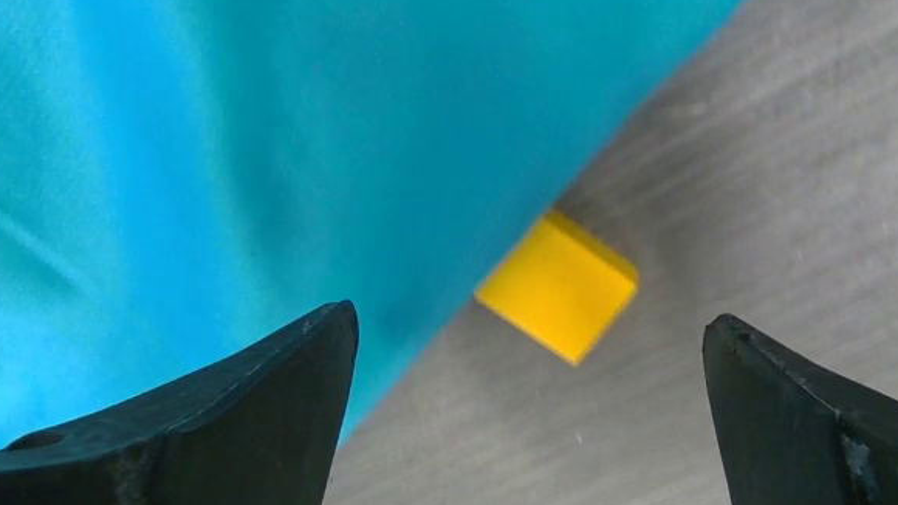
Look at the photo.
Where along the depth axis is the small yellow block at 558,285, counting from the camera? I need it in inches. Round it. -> 6 in.
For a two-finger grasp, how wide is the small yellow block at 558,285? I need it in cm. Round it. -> 3 cm.
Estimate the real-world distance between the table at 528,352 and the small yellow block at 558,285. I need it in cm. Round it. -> 3 cm.
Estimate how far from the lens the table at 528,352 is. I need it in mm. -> 173 mm.
